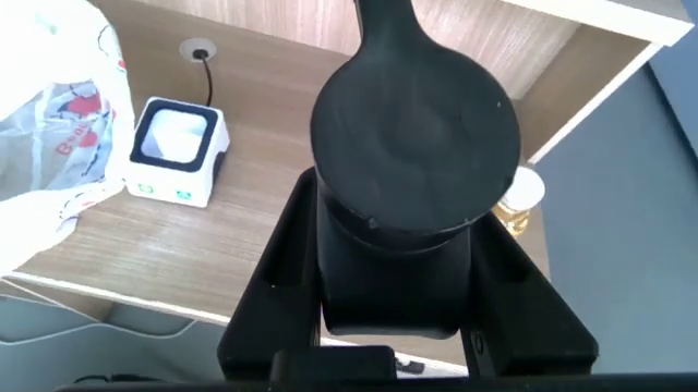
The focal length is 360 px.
camera to the spot at pixel x=146, y=49 distance pls
=> 56.3 cm.
Is it the spot at pixel x=71, y=41 or the spot at pixel x=546, y=126 that's closer to the camera?
=> The spot at pixel x=71, y=41.
How far from the camera would you say the spot at pixel x=176, y=161 is?
=> 40.8 cm.
